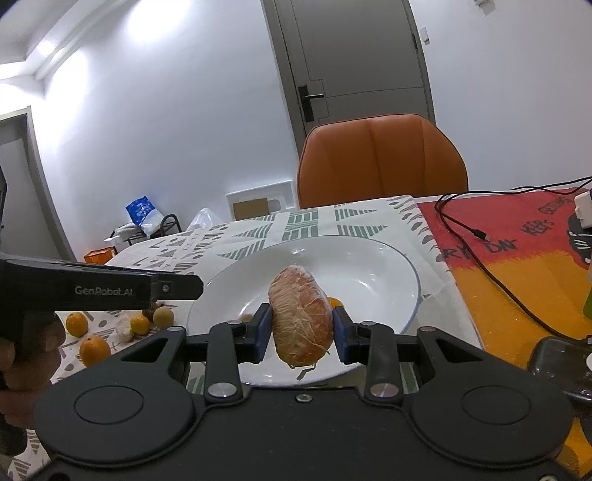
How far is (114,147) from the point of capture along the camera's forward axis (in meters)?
1.741

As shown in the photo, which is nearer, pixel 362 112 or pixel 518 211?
pixel 518 211

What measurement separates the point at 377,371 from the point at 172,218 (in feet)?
7.010

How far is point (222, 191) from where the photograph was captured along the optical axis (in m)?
1.836

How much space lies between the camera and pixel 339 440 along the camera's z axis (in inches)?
1.66

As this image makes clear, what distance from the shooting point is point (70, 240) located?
82.07 inches

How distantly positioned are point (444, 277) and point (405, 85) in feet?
5.282

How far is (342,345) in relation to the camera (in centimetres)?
9.9

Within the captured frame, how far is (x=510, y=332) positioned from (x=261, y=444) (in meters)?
0.234

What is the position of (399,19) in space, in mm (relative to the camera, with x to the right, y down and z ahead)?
(590, -1393, 1207)

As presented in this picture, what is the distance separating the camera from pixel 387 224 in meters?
0.399

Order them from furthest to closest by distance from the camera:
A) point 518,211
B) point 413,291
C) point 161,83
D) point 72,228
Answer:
1. point 72,228
2. point 161,83
3. point 518,211
4. point 413,291

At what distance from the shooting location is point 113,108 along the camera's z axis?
159.5cm

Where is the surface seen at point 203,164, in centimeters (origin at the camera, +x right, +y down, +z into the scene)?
(-69.0, -54.8, 176.3)

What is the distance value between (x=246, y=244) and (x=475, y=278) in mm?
338

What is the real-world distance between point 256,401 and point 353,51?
1792 mm

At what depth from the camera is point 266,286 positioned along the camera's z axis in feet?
1.003

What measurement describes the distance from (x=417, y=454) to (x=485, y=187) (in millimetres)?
1321

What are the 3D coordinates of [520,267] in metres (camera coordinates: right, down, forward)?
(0.249, 0.026, 0.247)

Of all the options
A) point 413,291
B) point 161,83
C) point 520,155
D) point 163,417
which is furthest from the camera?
point 161,83

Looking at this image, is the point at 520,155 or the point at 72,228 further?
the point at 72,228

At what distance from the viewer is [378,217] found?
434 mm

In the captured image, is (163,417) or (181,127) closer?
(163,417)
